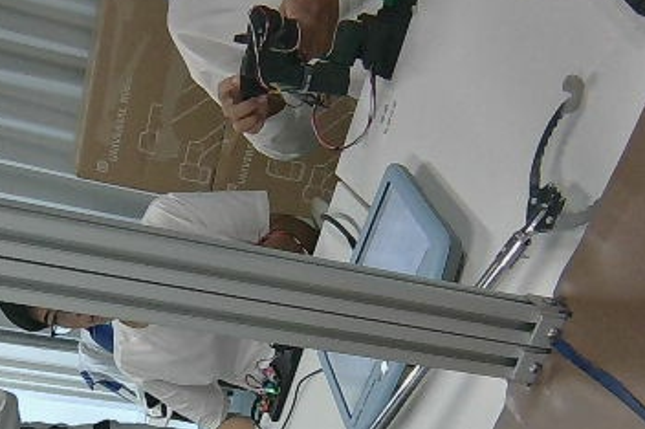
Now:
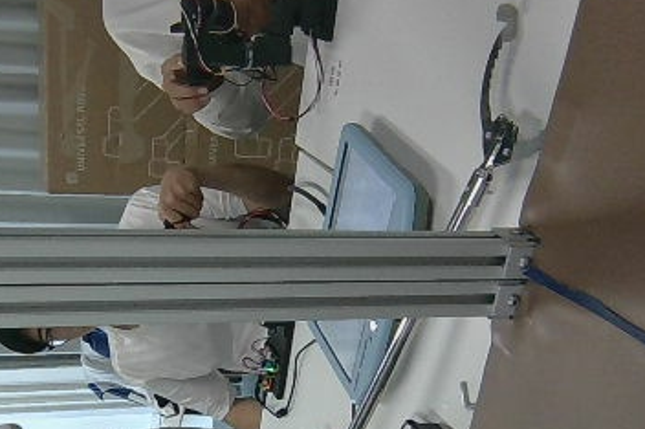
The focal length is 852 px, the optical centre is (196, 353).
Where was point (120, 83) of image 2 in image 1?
[167, 82]
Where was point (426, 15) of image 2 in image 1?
[490, 72]
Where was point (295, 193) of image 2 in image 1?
[326, 222]
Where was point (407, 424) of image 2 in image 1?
out of view
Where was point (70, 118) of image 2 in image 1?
[111, 107]
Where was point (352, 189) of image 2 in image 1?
[387, 229]
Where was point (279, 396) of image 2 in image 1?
[274, 419]
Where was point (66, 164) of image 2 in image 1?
[99, 151]
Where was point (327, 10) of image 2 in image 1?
[391, 48]
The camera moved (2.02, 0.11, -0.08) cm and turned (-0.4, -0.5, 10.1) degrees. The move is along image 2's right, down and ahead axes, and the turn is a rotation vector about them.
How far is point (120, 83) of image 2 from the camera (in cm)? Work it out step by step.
In image 1: (167, 82)
Lens distortion: small
With the camera's turn undone = (167, 82) rotated by (0.4, 0.5, -10.1) degrees = (127, 84)
Shift in x = 127 - 120 = 7 px, too small to triangulate
Depth: about 287.9 cm
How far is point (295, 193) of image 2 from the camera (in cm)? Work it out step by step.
In image 1: (326, 222)
Lens distortion: small
With the camera's turn undone = (326, 222) rotated by (0.4, 0.5, -10.1) degrees = (308, 194)
Shift in x = 308 - 295 = 13 px
Pixels from centre = 308 - 196 = 112 px
Depth = (focal length * move right - pixels from centre * move ahead) / shift = (852 * 2.02 - 112 * (-0.08)) / 13 = (1721.04 - (-8.96)) / 13 = 1730 / 13 = 133.1 cm
